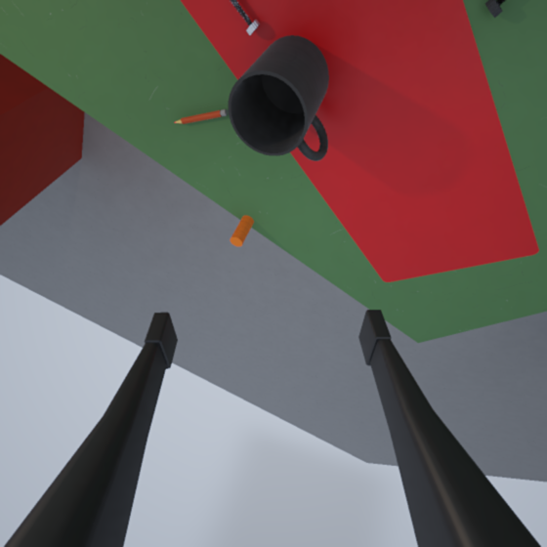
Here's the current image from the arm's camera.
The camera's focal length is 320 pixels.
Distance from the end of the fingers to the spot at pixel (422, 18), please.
My estimate: 32.4 centimeters.
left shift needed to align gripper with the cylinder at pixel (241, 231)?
yes
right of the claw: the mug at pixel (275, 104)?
yes
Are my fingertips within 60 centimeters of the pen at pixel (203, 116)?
yes
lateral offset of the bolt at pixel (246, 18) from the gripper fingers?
That's 1.8 centimeters left.
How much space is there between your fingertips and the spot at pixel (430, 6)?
Distance is 32.5 centimeters.
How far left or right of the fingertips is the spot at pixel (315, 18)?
That's 4.9 centimeters right.
